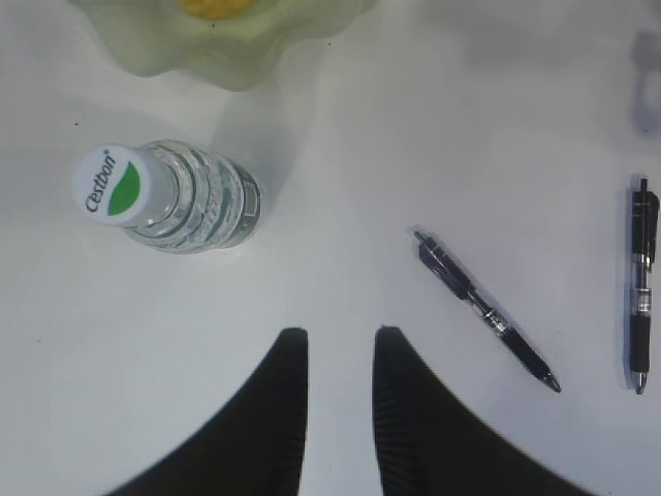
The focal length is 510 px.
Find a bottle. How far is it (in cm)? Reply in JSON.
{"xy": [197, 202], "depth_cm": 23.2}
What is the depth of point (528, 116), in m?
0.36
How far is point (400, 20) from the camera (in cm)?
36.3
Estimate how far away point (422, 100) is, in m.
0.36
